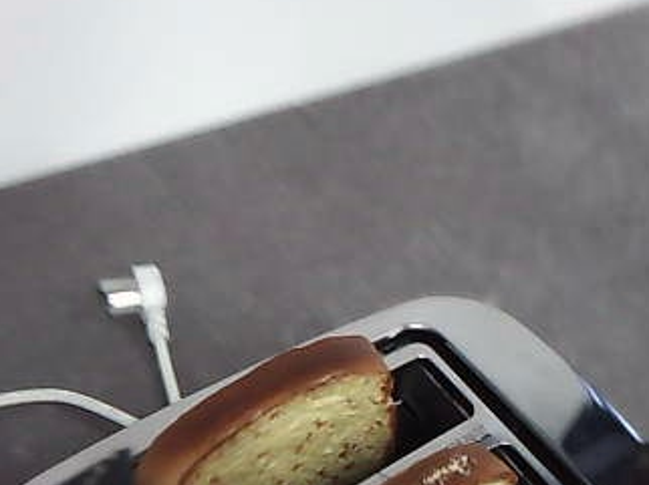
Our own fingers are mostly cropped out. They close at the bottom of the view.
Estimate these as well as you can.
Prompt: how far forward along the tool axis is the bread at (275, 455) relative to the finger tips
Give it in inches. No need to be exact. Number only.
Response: 7

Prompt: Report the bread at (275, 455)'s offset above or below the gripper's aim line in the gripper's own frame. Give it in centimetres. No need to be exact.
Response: down: 10

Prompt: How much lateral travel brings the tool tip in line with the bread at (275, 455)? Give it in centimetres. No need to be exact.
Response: left: 4

